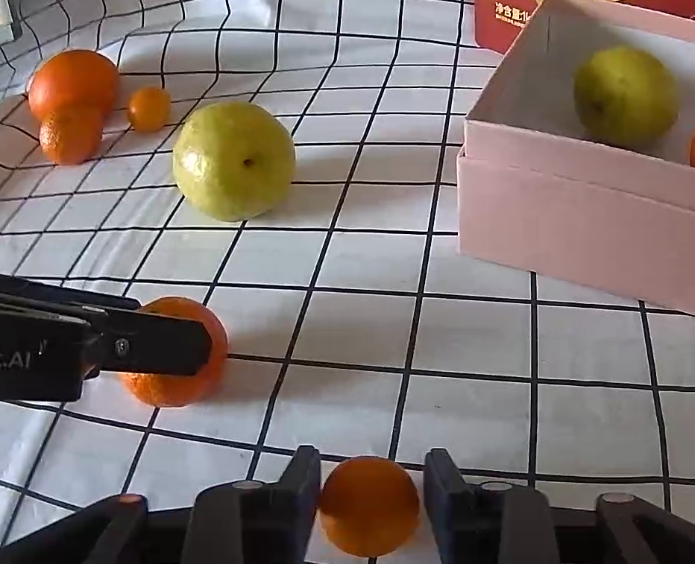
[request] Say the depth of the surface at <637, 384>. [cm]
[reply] Approximately 18.4 cm
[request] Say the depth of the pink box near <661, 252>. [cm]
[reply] Approximately 18.9 cm
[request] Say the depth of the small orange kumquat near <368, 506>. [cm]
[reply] Approximately 12.6 cm
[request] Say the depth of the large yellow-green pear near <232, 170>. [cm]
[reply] Approximately 24.7 cm
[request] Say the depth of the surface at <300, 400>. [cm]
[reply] Approximately 20.2 cm
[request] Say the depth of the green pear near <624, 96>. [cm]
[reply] Approximately 25.0 cm
